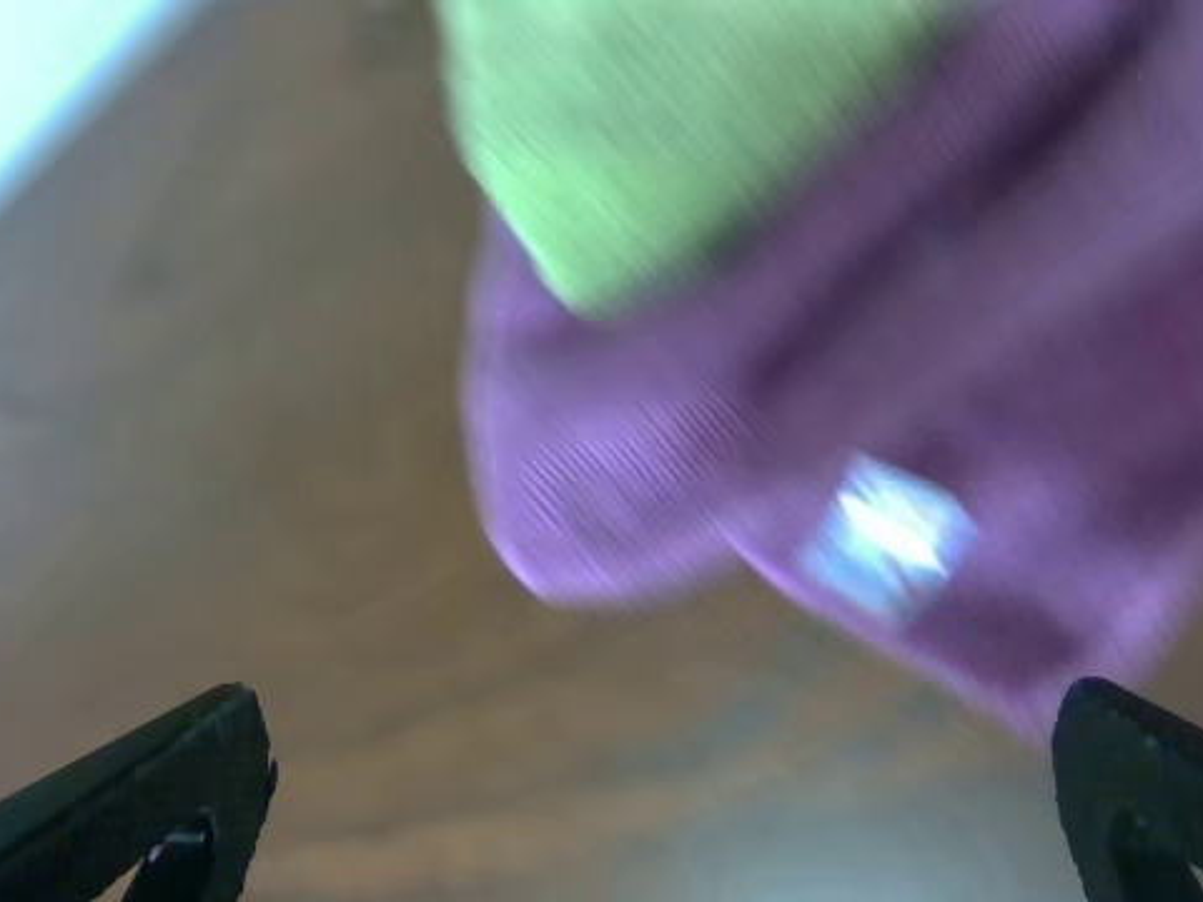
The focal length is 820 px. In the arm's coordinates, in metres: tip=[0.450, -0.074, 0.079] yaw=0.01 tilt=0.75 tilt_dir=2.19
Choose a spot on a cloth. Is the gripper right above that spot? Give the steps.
Cloth: at (1083, 304)
Where the gripper would land: (850, 671)
Error right in the picture ≈ 0.049 m
Error up in the picture ≈ 0.069 m
Picture right, in the arm's axes = (cos(yaw), sin(yaw)) = (cos(0.01), sin(0.01)) = (1.000, 0.010)
Picture up, in the arm's axes = (-sin(yaw), cos(yaw)) = (-0.010, 1.000)
Move = error right · picture right + error up · picture up = 0.049 · (1.000, 0.010) + 0.069 · (-0.010, 1.000) = (0.048, 0.069) m
Target = tip + move = (0.450, -0.074) + (0.048, 0.069) = (0.498, -0.005) m
Length of the move = √(0.048² + 0.069²) = 0.084 m
Lined up (within 0.02 m)? 0.084 ≥ 0.02, so no
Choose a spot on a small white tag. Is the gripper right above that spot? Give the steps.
Small white tag: at (893, 539)
Where the gripper would land: (850, 671)
Error right in the picture ≈ 0.011 m
Error up in the picture ≈ 0.027 m
Picture right, in the arm's axes = (cos(yaw), sin(yaw)) = (cos(0.01), sin(0.01)) = (1.000, 0.010)
Picture up, in the arm's axes = (-sin(yaw), cos(yaw)) = (-0.010, 1.000)
Move = error right · picture right + error up · picture up = 0.011 · (1.000, 0.010) + 0.027 · (-0.010, 1.000) = (0.011, 0.027) m
Target = tip + move = (0.450, -0.074) + (0.011, 0.027) = (0.461, -0.047) m
Length of the move = √(0.011² + 0.027²) = 0.029 m
Lined up (within 0.02 m)? 0.029 ≥ 0.02, so no
